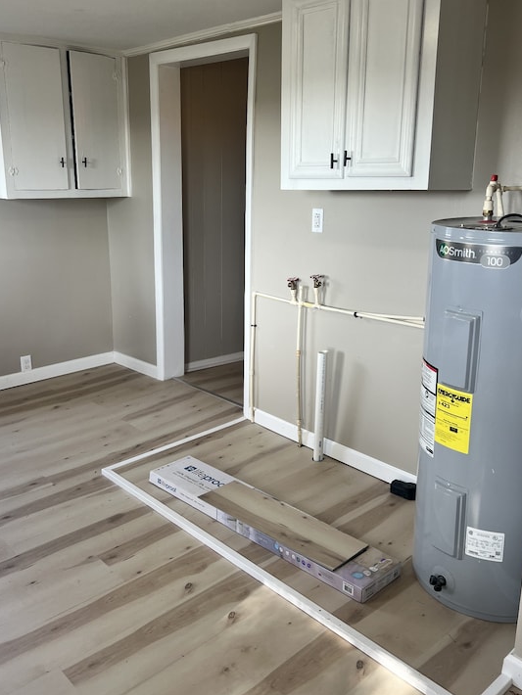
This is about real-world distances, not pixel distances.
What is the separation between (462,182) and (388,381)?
1.04m

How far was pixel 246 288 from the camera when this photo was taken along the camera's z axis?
3.72 m

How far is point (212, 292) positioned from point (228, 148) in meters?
1.14

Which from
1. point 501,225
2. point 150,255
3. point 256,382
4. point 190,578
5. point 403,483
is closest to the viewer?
point 501,225

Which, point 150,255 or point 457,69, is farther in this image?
point 150,255

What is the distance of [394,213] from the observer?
285 centimetres

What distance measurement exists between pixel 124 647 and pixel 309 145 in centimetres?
217

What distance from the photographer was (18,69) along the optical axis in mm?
3765

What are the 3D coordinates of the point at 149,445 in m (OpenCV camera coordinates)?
(-0.64, 0.57, 3.56)

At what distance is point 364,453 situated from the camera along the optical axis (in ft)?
10.6

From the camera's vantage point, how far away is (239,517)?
2.69 meters

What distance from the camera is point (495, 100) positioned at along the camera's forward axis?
2415mm

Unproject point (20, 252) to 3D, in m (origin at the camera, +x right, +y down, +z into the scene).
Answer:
(-1.70, -0.68, 4.33)

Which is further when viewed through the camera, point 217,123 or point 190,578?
point 217,123

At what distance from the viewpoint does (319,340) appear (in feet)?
11.0

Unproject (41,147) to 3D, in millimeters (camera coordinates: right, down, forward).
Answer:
(-1431, -1309, 3970)

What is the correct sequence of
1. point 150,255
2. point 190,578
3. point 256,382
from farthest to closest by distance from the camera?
point 150,255, point 256,382, point 190,578

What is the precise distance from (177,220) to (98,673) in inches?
123

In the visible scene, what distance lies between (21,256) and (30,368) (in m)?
0.82

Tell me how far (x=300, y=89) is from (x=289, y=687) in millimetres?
2394

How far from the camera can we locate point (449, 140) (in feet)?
7.91

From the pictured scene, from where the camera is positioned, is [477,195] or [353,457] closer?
[477,195]

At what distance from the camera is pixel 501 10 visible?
234 centimetres
